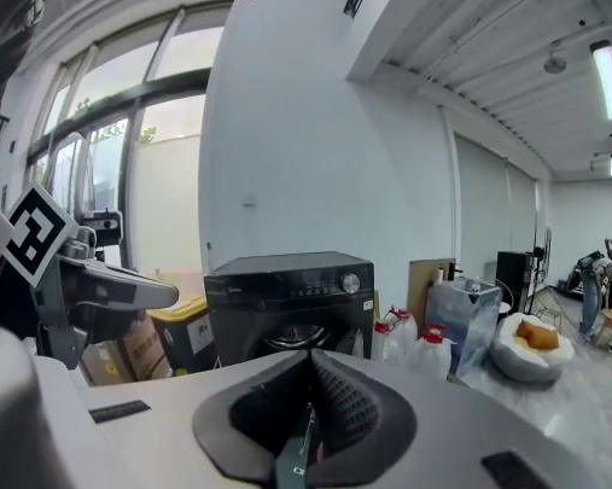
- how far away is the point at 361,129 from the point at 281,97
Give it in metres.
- About 0.72 metres.
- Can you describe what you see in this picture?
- A dark gripper points toward a black front-loading appliance against a pale wall, with tall windows on the left and plastic jugs, a grey tub and a round cushioned seat on the right.
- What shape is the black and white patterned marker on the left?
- Square, tilted like a diamond
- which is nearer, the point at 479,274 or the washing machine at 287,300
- The washing machine at 287,300 is nearer.
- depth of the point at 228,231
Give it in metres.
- 1.29 metres.
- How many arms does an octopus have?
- Eight arms
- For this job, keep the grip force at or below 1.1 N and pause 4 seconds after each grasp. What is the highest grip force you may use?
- The highest grip force I may use is 1.1 N.
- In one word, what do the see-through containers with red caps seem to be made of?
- Plastic
